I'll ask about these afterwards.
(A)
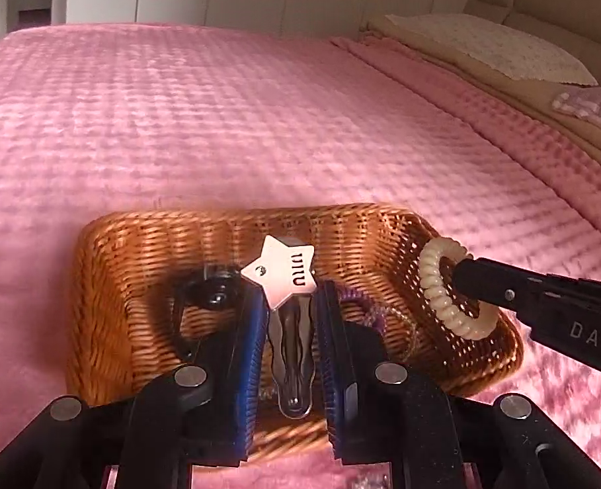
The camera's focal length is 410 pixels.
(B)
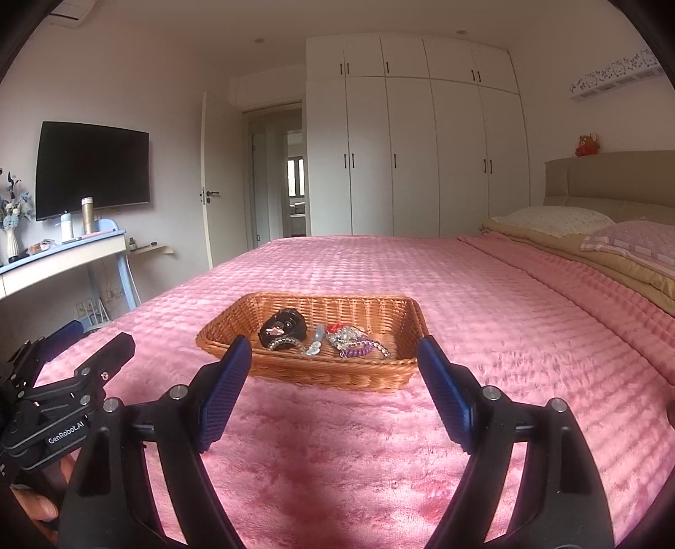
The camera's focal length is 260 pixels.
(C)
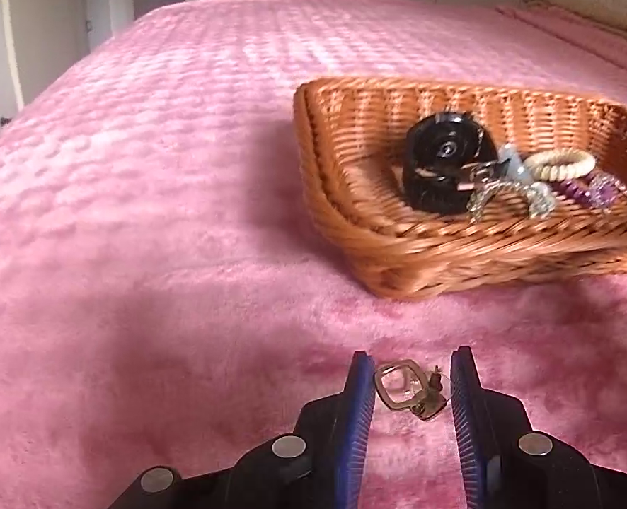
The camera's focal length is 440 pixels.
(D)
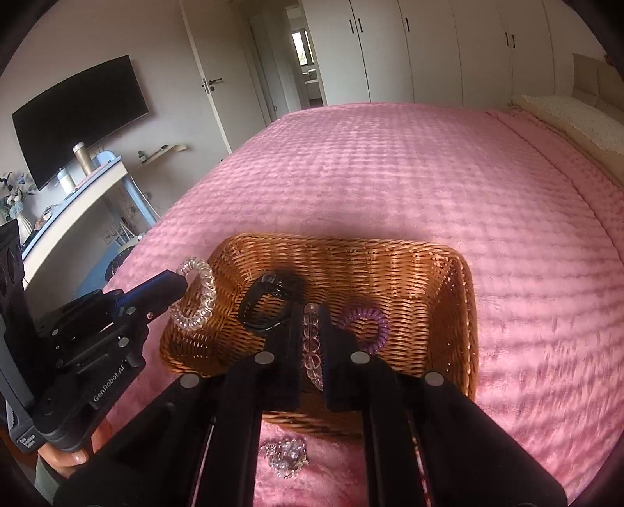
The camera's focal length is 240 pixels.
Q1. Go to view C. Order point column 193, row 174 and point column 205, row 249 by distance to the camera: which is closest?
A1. point column 205, row 249

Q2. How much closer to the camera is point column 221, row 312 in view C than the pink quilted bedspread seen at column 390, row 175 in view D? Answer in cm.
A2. 24.6

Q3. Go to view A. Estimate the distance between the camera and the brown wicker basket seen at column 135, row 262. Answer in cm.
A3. 29.5

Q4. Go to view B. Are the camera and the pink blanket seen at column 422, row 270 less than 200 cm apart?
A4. Yes

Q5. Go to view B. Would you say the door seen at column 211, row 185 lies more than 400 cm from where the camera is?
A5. No

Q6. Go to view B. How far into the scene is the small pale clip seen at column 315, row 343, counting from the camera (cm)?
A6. 35.0

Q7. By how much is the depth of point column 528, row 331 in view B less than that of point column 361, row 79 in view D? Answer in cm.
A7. 111.2

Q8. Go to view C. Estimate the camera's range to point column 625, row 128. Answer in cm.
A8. 29.3

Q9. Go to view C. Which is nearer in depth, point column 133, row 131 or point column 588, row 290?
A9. point column 588, row 290

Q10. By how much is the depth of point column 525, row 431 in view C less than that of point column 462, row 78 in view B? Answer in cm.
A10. 160.4

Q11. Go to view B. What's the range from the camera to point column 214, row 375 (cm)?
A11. 8.3

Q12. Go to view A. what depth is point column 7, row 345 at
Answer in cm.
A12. 22.9

